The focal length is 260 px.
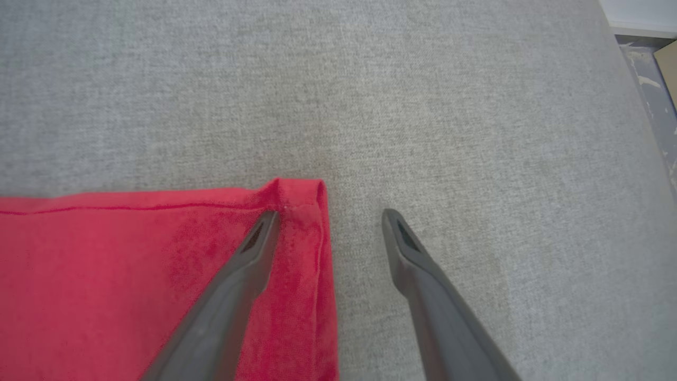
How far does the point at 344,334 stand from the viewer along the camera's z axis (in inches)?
3.89

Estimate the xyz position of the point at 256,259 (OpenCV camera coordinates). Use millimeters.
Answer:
(-26, 16, 83)

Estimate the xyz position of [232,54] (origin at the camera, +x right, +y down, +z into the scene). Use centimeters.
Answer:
(-4.5, -6.5, 10.8)

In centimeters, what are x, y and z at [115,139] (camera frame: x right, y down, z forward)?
(-8.4, -2.6, 9.4)

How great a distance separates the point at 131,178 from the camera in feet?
0.31

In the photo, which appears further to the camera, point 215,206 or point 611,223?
point 611,223

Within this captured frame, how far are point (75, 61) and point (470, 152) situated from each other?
171 millimetres

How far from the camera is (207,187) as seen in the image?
97 millimetres

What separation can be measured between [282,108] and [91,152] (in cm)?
7.2

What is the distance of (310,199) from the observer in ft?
0.34

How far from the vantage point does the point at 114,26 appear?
102mm

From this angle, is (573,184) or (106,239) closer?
(106,239)

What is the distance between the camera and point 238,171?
0.328ft

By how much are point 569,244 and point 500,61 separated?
10.1 centimetres

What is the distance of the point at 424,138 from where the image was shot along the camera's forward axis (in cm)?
11.8

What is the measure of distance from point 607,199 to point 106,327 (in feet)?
0.79

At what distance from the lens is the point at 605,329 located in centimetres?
12.4

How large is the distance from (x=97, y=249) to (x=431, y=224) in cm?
12.8

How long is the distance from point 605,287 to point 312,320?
0.15 metres

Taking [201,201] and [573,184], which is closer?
[201,201]

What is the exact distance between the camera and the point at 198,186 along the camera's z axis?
0.10 meters
